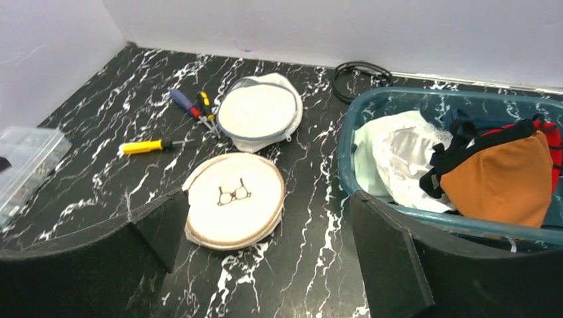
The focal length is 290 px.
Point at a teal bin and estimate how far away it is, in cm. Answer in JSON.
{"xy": [386, 101], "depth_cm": 50.2}
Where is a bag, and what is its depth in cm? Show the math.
Location: (261, 108)
Edges: (218, 125), (300, 98)
Size in pixels = √((300 − 218)² + (125 − 98)²) = 86 px
Actual size ≈ 17.0 cm
Distance from the camera = focal length × actual size / size in pixels = 290 × 17.0 / 86 = 57.3 cm
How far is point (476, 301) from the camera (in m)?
0.06
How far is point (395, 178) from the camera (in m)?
0.41
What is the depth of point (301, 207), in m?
0.47
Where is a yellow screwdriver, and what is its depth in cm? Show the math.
Location: (139, 147)
Edges: (122, 149), (185, 141)
Size in pixels = √((185 − 122)² + (149 − 141)²) = 64 px
Actual size ≈ 12.3 cm
Distance from the camera = focal length × actual size / size in pixels = 290 × 12.3 / 64 = 55.7 cm
